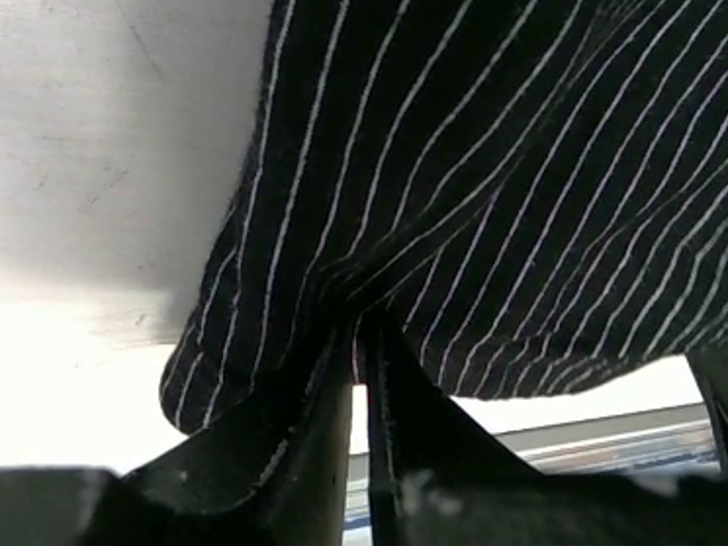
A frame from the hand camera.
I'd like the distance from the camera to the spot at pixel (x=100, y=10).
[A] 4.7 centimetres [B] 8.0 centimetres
B
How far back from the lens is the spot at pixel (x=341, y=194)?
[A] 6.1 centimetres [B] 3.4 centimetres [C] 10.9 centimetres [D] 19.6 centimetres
C
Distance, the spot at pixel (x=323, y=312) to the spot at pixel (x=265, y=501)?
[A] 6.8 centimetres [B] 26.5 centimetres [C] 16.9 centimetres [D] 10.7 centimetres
A
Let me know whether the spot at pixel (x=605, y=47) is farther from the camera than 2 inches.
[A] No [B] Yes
B
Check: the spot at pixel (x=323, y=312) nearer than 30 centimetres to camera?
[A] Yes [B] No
A
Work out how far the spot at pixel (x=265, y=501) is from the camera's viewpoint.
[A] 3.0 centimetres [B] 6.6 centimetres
B
